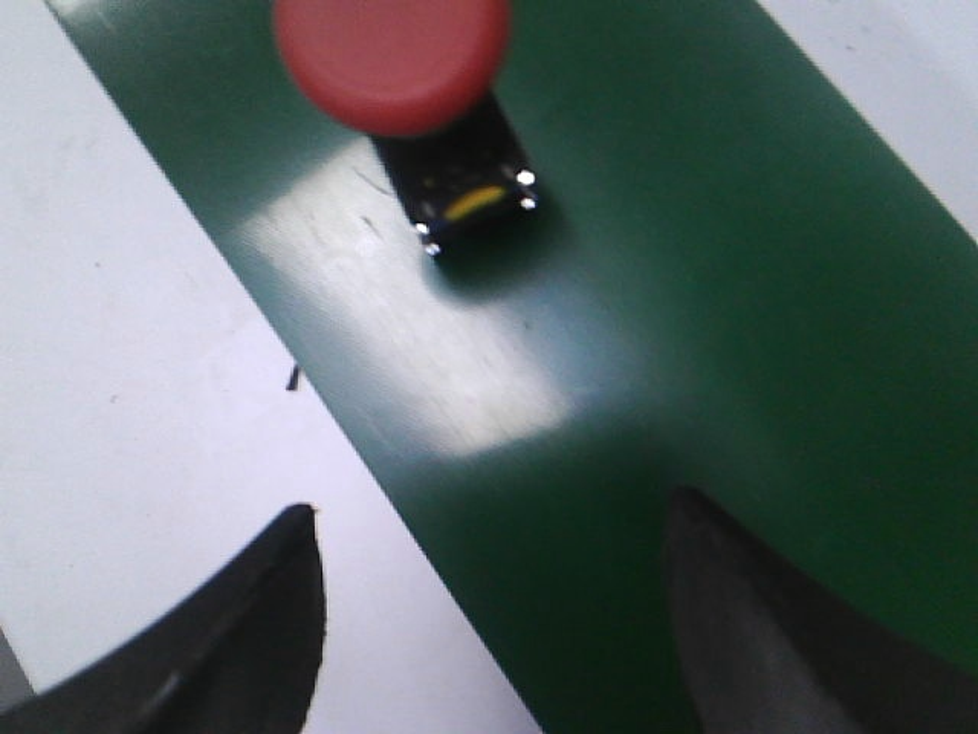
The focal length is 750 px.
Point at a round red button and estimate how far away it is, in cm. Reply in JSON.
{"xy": [395, 68], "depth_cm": 9.2}
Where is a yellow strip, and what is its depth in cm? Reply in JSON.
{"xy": [469, 202], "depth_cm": 15.4}
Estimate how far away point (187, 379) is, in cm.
26.7
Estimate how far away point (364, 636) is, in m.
0.247
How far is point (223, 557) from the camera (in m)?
0.256
